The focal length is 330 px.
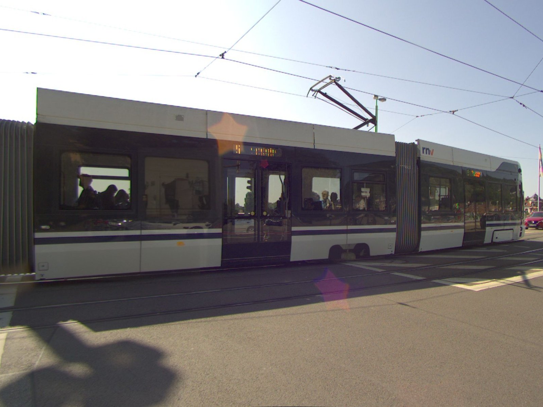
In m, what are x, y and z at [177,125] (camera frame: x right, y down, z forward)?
(-1.99, -1.60, 7.28)

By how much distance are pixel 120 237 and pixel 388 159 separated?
7234mm

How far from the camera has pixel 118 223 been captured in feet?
22.5

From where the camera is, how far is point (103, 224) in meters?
6.68

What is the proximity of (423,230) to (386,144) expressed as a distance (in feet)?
10.2

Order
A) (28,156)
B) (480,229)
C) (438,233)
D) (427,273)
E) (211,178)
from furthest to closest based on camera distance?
(480,229) → (438,233) → (211,178) → (427,273) → (28,156)

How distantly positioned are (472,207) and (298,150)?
9109mm

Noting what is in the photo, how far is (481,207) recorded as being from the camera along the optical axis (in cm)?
1292

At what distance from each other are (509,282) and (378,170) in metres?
4.30

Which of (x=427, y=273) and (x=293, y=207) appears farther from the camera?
(x=293, y=207)

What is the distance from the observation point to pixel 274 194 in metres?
8.12

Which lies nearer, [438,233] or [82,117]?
[82,117]

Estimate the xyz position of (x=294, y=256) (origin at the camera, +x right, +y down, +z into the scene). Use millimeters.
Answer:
(588, 1290, 8438)

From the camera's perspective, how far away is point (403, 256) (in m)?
9.62

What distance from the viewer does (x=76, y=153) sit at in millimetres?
6531

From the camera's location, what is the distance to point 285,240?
8318 mm

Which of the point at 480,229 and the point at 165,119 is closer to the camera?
the point at 165,119

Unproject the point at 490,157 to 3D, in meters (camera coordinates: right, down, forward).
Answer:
(9.02, -1.82, 13.18)

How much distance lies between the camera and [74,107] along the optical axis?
21.6 ft

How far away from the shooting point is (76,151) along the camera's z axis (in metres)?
6.63

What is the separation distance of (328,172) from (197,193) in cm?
522

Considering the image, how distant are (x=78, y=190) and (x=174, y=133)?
2106 millimetres

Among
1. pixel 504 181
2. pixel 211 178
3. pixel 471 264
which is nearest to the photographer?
pixel 471 264
